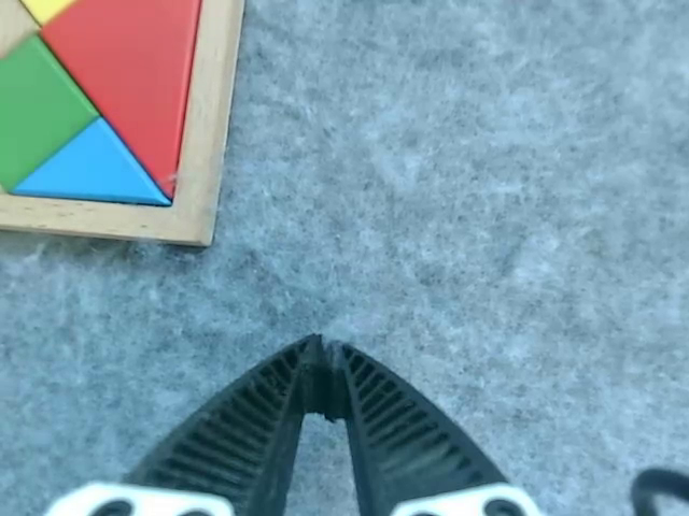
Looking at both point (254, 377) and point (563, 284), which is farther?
point (563, 284)

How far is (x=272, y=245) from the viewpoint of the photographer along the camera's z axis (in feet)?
0.46

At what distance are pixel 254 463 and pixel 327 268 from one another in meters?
0.06

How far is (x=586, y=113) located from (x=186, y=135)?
113 millimetres

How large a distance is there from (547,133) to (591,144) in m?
0.01

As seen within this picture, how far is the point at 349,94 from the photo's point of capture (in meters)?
0.14

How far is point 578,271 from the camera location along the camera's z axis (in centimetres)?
13.2

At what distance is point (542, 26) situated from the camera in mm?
143

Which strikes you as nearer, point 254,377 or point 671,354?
point 254,377

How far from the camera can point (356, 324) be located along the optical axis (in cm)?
13.5

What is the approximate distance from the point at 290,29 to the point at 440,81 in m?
0.05

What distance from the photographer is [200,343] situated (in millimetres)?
137

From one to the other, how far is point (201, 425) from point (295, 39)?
11.4cm

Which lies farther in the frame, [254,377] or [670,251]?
[670,251]

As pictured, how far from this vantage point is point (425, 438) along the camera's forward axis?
0.300ft

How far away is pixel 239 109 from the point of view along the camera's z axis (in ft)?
0.48

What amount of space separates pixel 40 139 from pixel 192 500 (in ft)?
0.38

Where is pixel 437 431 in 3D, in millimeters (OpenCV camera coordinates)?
(15, 33, 93)

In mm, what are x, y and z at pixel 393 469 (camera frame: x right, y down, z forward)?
(6, 37, 84)

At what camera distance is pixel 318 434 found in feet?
0.43

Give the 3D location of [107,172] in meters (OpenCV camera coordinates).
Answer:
(-0.070, -0.024, 0.137)
